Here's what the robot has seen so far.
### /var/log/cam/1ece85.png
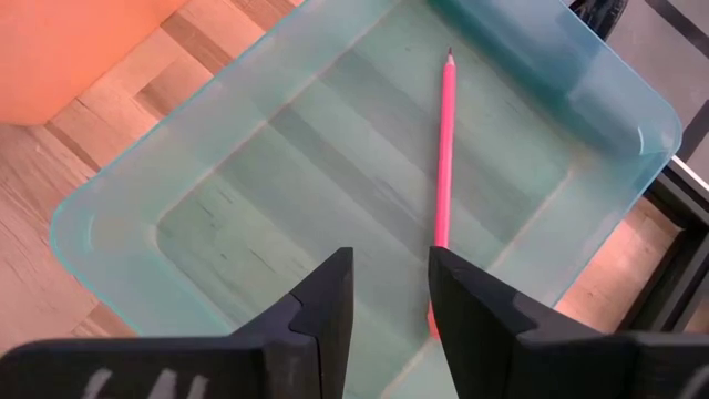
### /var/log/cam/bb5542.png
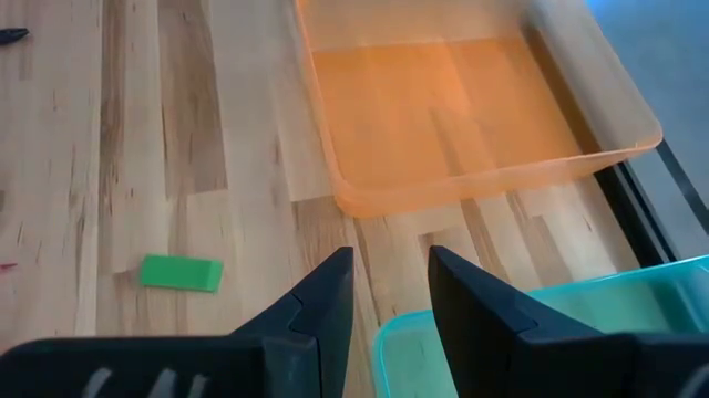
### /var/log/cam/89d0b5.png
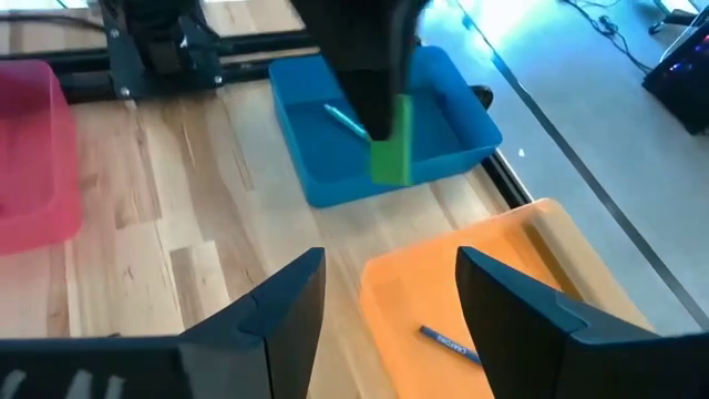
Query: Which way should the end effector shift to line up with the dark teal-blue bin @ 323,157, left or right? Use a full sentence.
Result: Relative to the end effector, the dark teal-blue bin @ 323,157 falls on the left.
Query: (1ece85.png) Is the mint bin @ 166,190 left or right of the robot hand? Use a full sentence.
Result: The lateral correction needed for the mint bin @ 166,190 is to the left.
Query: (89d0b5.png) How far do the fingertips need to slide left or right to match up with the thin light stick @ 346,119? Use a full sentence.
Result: Lining my fingers up with the thin light stick @ 346,119 takes a sideways move of 1.3 in to the left.
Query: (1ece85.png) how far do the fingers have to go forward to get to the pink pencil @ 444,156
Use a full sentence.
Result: The remaining forward travel before the fingers are even with the pink pencil @ 444,156 is 5.4 in.
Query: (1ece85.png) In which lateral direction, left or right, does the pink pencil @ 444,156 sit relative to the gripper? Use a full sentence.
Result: To grasp the pink pencil @ 444,156, the jaws have to slide right.
